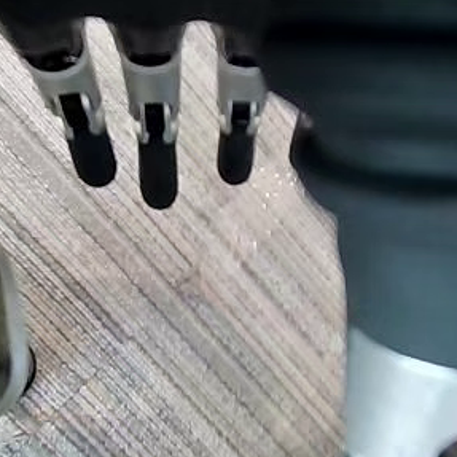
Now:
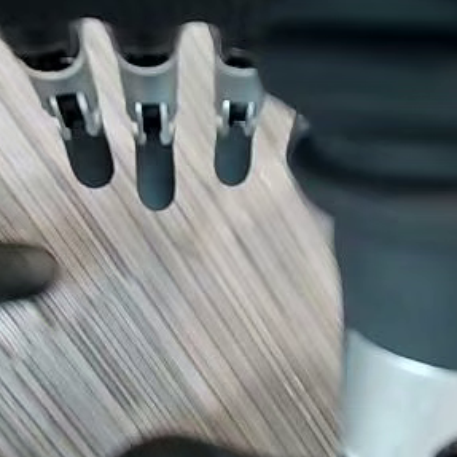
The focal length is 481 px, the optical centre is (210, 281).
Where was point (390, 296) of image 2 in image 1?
on the gripper
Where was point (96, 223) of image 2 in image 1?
[74, 280]
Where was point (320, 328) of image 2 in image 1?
hidden
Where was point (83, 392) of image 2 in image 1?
out of view
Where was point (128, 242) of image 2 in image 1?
[117, 299]
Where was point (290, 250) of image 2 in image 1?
[310, 273]
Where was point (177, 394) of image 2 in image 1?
out of view
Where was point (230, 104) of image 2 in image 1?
on the gripper
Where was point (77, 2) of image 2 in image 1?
on the gripper
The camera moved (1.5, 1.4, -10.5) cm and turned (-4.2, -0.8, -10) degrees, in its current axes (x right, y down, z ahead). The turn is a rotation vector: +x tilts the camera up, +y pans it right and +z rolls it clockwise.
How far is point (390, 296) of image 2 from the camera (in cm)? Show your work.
Same point in image 1: it moves with the camera, so can't triangulate
Depth ≈ 6.0 cm
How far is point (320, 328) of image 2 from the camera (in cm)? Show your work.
Same point in image 1: hidden, so can't triangulate
Depth ≈ 64.1 cm
